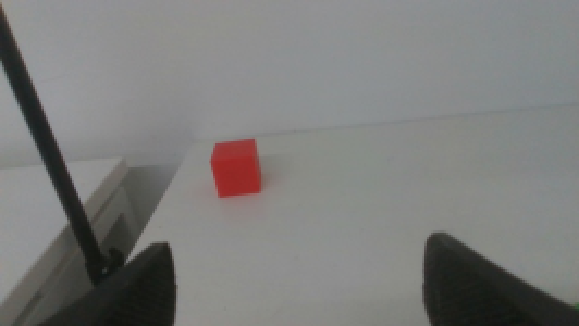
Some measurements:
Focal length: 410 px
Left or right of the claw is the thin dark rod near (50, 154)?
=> Left
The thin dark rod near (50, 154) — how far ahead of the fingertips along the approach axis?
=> About 31.4 cm
